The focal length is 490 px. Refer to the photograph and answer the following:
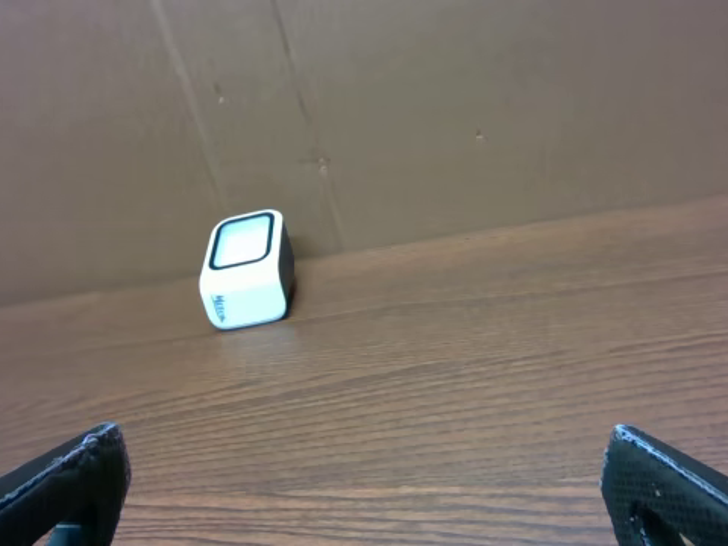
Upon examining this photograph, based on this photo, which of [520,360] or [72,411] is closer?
[520,360]

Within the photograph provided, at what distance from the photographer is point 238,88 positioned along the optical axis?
596mm

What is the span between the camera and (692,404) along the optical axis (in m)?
0.313

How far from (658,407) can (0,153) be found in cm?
83.6

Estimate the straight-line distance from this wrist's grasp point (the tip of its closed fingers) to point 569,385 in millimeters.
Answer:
302

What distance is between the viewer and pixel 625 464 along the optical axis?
0.286 feet

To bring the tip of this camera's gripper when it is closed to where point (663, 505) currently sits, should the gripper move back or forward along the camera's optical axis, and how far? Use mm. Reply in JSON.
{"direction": "back", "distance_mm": 19}

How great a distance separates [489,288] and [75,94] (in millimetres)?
574

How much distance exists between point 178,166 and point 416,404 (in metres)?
0.470

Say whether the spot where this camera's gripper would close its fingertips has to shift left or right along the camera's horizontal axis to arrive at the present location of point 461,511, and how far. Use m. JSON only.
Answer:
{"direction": "right", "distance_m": 0.057}

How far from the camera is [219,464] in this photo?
0.364 meters

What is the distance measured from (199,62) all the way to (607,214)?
1.713 ft

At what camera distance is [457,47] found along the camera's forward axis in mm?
538

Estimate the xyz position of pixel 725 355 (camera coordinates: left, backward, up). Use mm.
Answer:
(-255, -344, -58)

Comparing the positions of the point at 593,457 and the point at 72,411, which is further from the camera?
the point at 72,411

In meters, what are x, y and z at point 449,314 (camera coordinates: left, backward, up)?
(-0.082, -0.473, -0.040)

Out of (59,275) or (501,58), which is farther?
(59,275)

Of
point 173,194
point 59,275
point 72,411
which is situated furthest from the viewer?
point 59,275

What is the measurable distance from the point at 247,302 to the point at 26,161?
0.430 meters

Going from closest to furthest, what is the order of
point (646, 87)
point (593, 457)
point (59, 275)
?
1. point (593, 457)
2. point (646, 87)
3. point (59, 275)

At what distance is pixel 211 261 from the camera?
550 millimetres

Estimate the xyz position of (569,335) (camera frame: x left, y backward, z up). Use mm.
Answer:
(-168, -402, -51)

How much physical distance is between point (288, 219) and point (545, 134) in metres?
0.337

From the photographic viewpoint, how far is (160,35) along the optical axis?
0.580 m

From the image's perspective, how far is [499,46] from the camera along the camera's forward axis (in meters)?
0.531

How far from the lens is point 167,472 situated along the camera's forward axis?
0.369 meters

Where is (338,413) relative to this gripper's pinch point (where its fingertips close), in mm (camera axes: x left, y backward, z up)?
(19, -290, -75)
